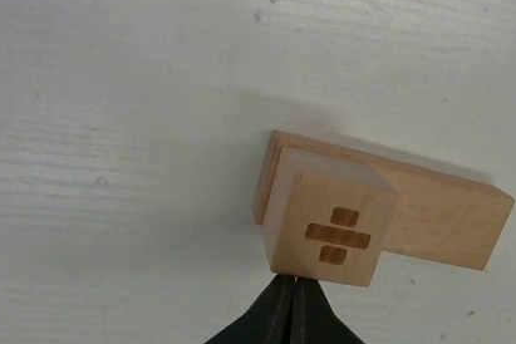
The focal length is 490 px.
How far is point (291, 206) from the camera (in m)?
0.127
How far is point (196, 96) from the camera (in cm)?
15.5
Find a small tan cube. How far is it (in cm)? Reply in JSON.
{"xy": [330, 205], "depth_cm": 12.9}
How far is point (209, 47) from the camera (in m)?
0.150
